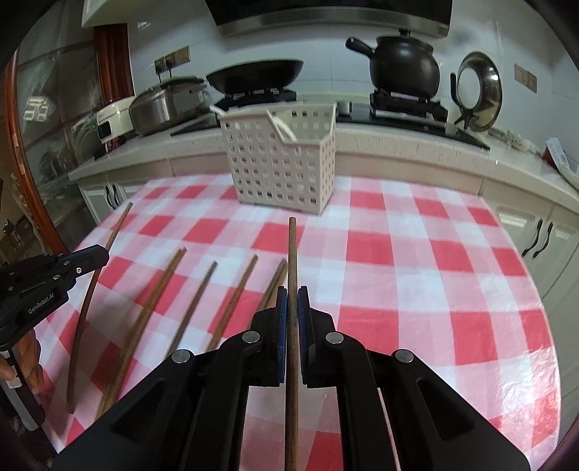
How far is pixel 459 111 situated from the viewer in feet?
2.074

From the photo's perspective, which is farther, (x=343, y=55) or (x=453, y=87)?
(x=343, y=55)

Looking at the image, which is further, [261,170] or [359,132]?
[359,132]

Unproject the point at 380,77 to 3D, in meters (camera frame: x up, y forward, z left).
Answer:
(0.435, 0.447, -0.239)

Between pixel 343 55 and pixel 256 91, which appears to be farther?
pixel 343 55

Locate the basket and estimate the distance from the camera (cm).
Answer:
(282, 163), 27.9 cm

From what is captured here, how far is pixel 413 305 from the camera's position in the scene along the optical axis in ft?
0.608

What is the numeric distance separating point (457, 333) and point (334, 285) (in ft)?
0.444

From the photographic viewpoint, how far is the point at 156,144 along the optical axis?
18.00 inches

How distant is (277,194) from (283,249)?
0.310ft

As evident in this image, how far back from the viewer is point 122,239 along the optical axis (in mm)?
312

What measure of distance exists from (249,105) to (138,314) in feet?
1.942

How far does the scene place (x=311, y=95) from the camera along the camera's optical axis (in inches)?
30.98

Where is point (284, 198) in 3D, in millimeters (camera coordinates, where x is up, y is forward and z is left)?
(59, 316, 10)

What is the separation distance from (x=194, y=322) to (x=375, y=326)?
0.548 ft

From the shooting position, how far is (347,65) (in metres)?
0.675

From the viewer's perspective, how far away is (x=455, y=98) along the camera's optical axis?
18.59 inches

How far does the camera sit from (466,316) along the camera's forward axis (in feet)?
0.533
